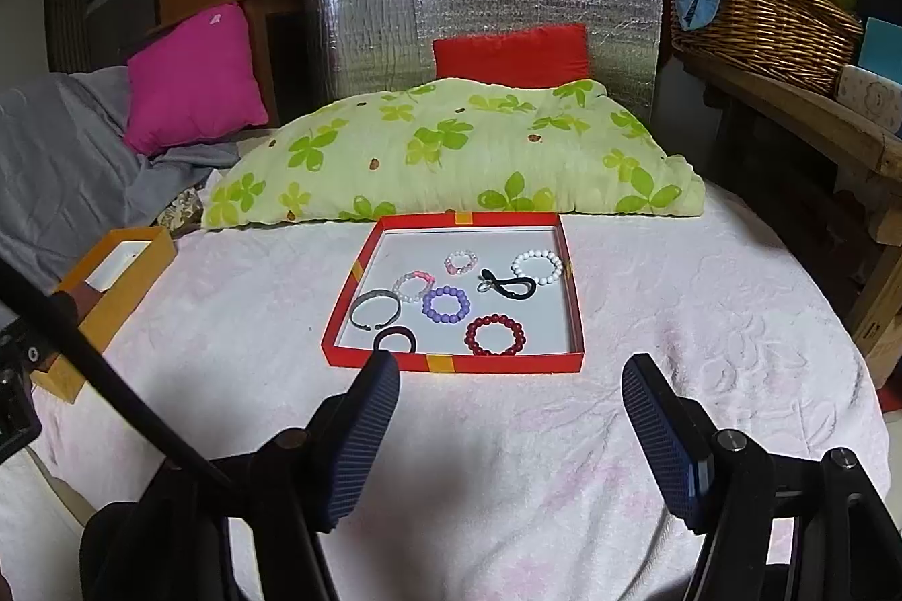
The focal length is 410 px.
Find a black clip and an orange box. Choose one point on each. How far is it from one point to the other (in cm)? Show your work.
Black clip: at (486, 276), depth ≈ 51.9 cm
Orange box: at (154, 255), depth ≈ 51.8 cm
Gap in the image plane ≈ 58.2 cm
Depth gap = 51.9 - 51.8 = 0.1 cm
Straight-line distance = √(gap in the image plane² + depth gap²) = √(58.2² + 0.1²) = 58.2 cm
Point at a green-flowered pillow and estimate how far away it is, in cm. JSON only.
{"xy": [453, 142], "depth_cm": 64.6}
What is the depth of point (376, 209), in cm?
63.4
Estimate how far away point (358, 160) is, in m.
0.64
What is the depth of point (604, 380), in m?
0.39
